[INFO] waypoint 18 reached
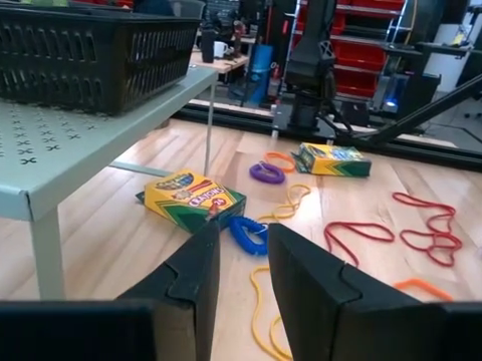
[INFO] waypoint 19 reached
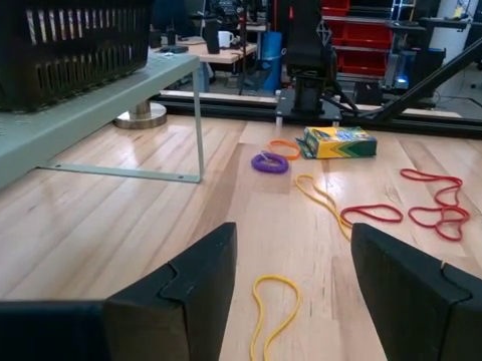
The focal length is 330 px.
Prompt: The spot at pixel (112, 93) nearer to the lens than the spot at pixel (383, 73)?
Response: yes

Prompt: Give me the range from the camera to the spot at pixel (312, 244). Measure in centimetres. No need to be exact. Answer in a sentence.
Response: Seen from the camera, the spot at pixel (312, 244) lies at a depth of 32 centimetres.

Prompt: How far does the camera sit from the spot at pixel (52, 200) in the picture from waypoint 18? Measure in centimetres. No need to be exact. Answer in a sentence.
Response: The spot at pixel (52, 200) in the picture from waypoint 18 sits 12 centimetres from the camera.

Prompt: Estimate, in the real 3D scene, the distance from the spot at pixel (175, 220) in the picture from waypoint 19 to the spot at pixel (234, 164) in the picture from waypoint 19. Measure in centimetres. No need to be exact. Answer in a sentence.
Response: Measured in 3D, the distance from the spot at pixel (175, 220) in the picture from waypoint 19 to the spot at pixel (234, 164) in the picture from waypoint 19 is 15 centimetres.

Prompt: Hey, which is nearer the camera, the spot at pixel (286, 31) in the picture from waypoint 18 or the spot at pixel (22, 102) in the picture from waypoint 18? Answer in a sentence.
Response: The spot at pixel (286, 31) in the picture from waypoint 18 and the spot at pixel (22, 102) in the picture from waypoint 18 differ in depth, and the closer of them is the spot at pixel (22, 102) in the picture from waypoint 18.

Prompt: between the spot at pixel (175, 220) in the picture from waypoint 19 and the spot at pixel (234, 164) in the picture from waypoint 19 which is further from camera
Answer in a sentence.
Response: Of the two, the spot at pixel (175, 220) in the picture from waypoint 19 and the spot at pixel (234, 164) in the picture from waypoint 19, the farther is the spot at pixel (234, 164) in the picture from waypoint 19.

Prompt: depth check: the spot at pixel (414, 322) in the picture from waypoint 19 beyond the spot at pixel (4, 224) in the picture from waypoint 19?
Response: no

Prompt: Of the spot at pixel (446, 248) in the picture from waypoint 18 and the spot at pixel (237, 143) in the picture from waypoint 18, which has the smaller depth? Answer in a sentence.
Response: Measured from the camera, the closer of the spot at pixel (446, 248) in the picture from waypoint 18 and the spot at pixel (237, 143) in the picture from waypoint 18 is the spot at pixel (446, 248) in the picture from waypoint 18.

